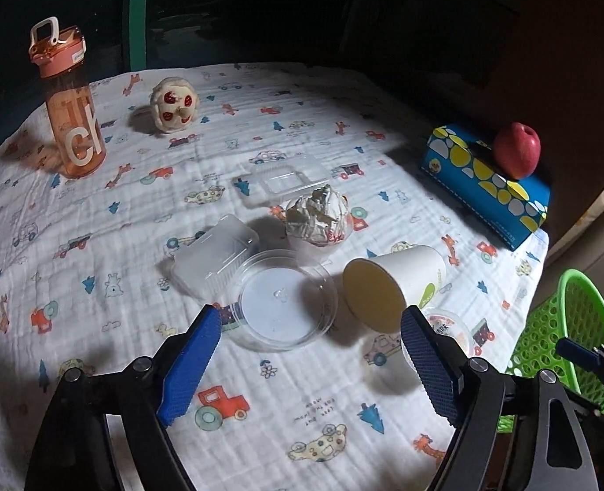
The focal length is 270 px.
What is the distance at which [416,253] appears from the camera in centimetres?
23.2

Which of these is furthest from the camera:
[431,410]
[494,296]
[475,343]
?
[494,296]

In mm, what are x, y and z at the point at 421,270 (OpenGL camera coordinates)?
(102, -22, -215)

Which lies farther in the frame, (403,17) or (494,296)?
(403,17)

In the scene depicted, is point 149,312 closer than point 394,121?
Yes

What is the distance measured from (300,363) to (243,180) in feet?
0.744

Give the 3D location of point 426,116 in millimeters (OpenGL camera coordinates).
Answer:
(324, 337, -598)

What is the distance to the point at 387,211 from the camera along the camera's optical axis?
34.1cm

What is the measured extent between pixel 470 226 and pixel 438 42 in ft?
1.742

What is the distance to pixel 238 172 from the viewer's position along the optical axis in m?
0.338

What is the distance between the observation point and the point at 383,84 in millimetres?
694

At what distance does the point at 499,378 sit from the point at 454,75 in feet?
2.394

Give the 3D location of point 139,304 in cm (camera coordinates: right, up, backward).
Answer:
(-14.9, -5.5, -21.2)

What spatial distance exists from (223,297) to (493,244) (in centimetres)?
37.6

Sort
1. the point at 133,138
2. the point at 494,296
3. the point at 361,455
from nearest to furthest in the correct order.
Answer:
the point at 361,455
the point at 494,296
the point at 133,138

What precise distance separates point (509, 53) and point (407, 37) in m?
0.362

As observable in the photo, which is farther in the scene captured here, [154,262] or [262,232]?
[262,232]

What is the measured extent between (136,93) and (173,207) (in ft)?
1.150

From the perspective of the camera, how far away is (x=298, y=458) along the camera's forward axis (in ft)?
0.526

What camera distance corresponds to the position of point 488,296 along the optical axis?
275 millimetres

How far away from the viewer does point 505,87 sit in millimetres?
334

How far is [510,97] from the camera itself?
1.101 ft

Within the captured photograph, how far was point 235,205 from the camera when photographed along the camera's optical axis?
304 mm
